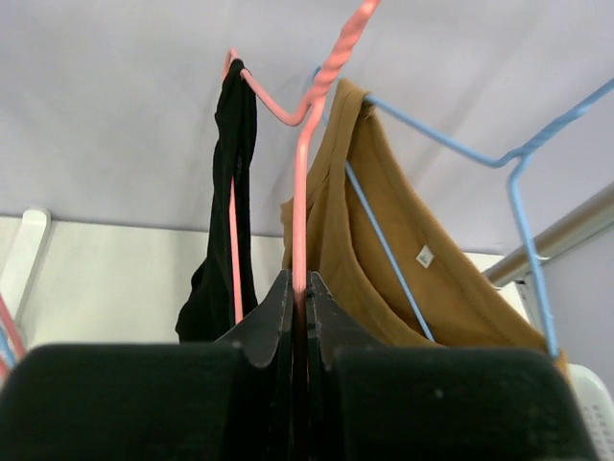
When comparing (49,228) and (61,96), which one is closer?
(61,96)

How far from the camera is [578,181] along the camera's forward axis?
56.3 centimetres

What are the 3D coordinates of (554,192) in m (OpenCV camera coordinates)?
(0.390, -0.065, 0.586)

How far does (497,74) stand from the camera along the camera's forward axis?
1.269 feet

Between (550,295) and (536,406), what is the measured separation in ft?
2.812

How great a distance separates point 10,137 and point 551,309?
91.4 cm

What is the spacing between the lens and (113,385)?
0.105 feet

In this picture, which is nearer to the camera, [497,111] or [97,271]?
[497,111]

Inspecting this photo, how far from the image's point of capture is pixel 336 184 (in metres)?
0.333

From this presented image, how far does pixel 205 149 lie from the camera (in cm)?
44.4

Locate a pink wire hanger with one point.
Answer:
(301, 181)

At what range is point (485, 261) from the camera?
738 mm

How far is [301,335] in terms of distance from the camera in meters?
0.107

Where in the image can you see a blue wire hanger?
(452, 144)

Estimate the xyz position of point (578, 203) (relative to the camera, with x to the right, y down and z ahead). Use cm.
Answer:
(45.2, -5.1, 61.8)

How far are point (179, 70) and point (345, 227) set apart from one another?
0.216 m

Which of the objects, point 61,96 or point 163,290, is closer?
point 61,96

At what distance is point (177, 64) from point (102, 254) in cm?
31.7

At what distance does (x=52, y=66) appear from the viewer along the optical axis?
1.114 feet
